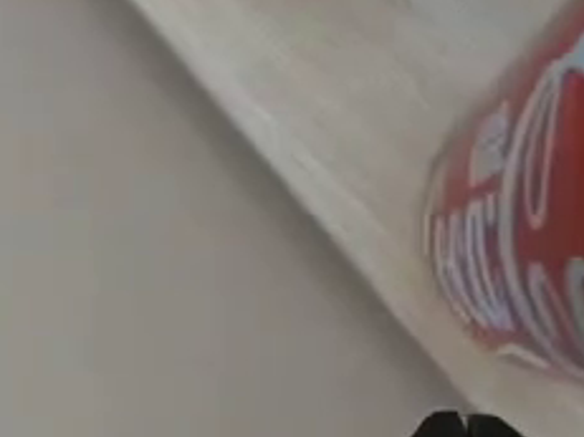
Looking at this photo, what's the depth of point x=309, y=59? about 0.177 meters
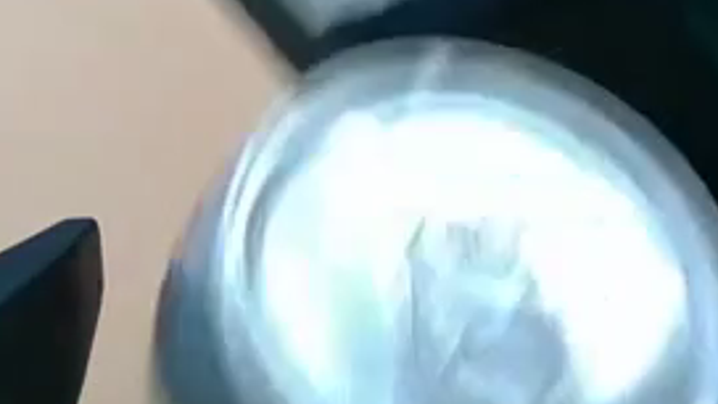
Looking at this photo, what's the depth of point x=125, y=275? about 0.201 meters
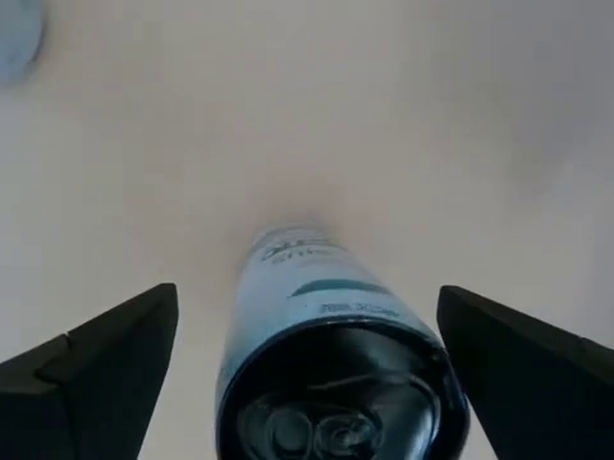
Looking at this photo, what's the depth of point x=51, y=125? about 0.214 meters
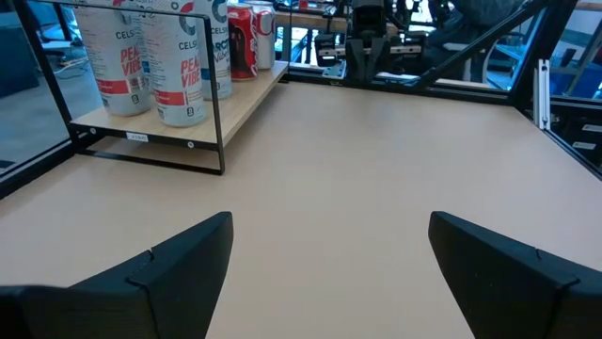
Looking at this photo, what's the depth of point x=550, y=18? about 0.616 meters
